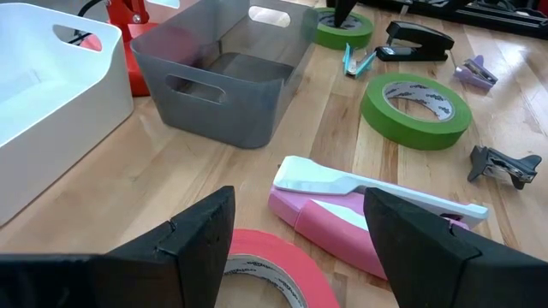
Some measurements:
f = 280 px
Okay, and how long is the black stapler seen at (437, 42) (centimeters)?
Answer:
10.4 centimeters.
Which is closest to the camera between the black stapler seen at (437, 42) and the pink-and-white stapler seen at (317, 192)?
Answer:
The pink-and-white stapler.
Is the black stapler seen at (437, 42) more than 14 centimeters in width?
Answer:
No.
Give an estimate of the distance between the pink-and-white stapler seen at (317, 192) and the black stapler seen at (437, 42). Give it in centimeters.
Answer:
40.0 centimeters.
